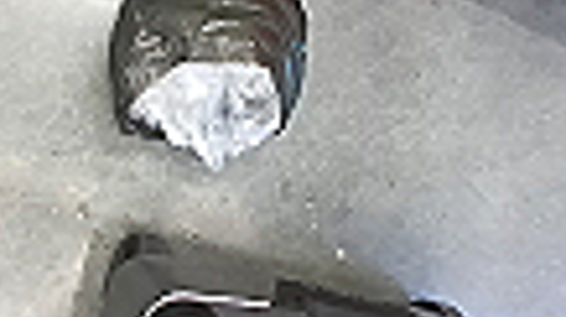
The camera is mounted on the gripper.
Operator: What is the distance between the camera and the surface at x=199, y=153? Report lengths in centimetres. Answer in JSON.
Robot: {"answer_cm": 72.1}
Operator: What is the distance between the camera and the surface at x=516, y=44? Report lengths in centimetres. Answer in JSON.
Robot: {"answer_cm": 118.2}
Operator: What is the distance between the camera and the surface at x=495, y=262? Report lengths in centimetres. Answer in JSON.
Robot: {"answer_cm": 116.0}
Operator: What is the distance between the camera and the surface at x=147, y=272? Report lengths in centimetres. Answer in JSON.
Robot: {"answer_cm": 58.1}
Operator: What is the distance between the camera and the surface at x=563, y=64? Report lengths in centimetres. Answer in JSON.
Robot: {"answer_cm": 125.8}
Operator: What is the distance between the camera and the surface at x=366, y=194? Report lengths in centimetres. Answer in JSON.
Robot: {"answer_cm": 98.6}
